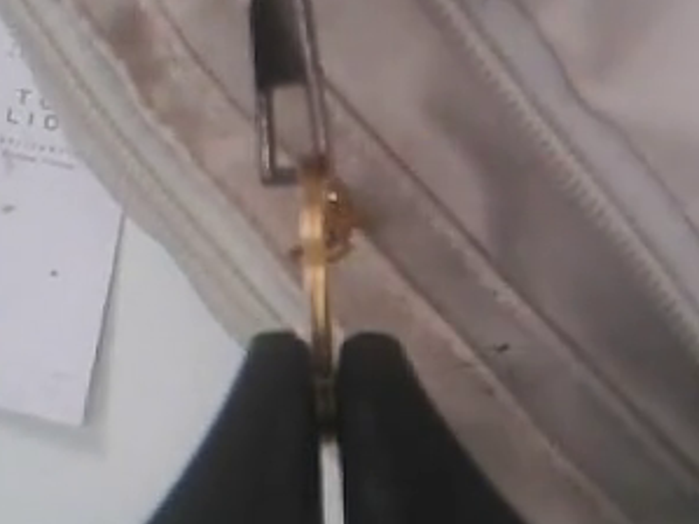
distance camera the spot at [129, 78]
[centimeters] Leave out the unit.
15.0
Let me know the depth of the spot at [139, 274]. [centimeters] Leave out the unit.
29.2
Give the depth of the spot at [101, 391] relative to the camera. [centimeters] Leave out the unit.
29.7
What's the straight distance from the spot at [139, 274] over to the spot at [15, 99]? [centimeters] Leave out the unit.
5.4
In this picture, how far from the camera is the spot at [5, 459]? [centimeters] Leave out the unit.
30.1
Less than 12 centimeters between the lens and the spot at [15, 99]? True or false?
False
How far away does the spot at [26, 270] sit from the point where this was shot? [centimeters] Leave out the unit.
29.2
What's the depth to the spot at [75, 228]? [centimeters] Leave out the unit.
28.9
